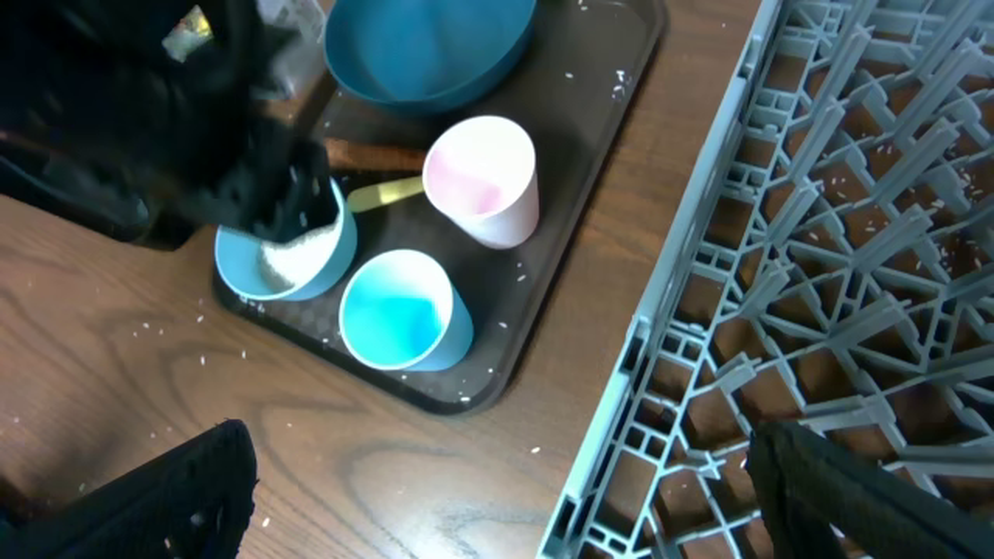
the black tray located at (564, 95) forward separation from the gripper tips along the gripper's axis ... 0.390 m.
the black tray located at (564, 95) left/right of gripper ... Right.
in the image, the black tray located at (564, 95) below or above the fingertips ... Above.
